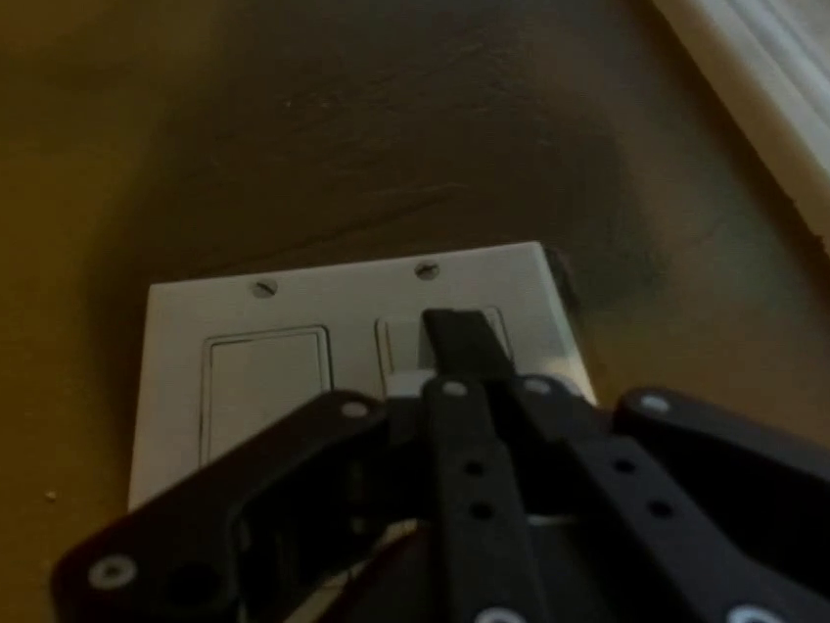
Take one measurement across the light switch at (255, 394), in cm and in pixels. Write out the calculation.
Actual size ≈ 3.2 cm
Edges: (204, 400), (330, 386)
Apparent size = √((330 - 204)² + (400 - 386)²) = 127 px
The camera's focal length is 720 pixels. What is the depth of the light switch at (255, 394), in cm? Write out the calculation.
Distance = focal length × actual size / apparent size = 720 × 3.2 / 127 = 18.1 cm
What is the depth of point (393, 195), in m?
0.230
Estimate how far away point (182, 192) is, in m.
0.241
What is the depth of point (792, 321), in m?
0.188
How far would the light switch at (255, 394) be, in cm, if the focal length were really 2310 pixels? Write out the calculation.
Distance = focal length × actual size / apparent size = 2310 × 3.2 / 127 = 58.2 cm
